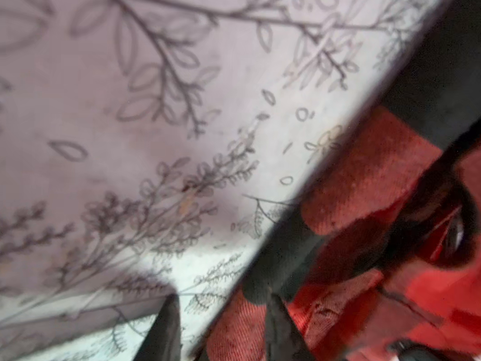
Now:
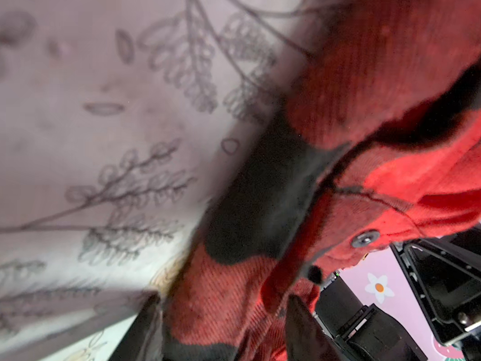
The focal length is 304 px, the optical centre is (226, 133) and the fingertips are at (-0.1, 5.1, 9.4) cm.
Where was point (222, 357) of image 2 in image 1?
out of view
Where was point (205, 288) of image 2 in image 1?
[240, 323]
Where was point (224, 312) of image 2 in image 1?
[250, 343]
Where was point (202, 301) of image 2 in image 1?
[237, 332]
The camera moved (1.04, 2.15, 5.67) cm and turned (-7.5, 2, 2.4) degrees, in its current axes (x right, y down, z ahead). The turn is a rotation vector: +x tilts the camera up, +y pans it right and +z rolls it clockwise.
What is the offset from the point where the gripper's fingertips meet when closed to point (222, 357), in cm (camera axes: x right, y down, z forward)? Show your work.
Same point in image 1: out of view, so can't triangulate
Depth ≈ 9.7 cm
Right of the camera ≈ -0.1 cm
Down from the camera ≈ 6.7 cm
Offset = (right, down, depth) - fingertips = (-0.1, 6.7, 9.7) - (-0.1, 5.1, 9.4) = (0.0, 1.6, 0.3) cm
Between the fingers? maybe
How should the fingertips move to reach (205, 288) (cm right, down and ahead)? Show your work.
Same point in image 1: (240, 323)
Lens distortion: small
Corrected for the turn = (240, 323) rotated by (7.5, -2, -2.4) degrees = (235, 271)
Disparity in x = 235 - 205 = 30 px
Pixels from centre = 235 - 226 = 9 px
Depth = (focal length * move right - pixels from centre * move ahead) / disparity = (304 * 1.04 - 9 * 5.67) / 30 = (316.16 - 51.03) / 30 = 265.13 / 30 = 8.8 cm
Right of the camera ≈ -0.6 cm
Down from the camera ≈ 4.2 cm
Offset = (right, down, depth) - fingertips = (-0.6, 4.2, 8.8) - (-0.1, 5.1, 9.4) = (-0.5, -0.9, -0.6) cm
Between the fingers? maybe
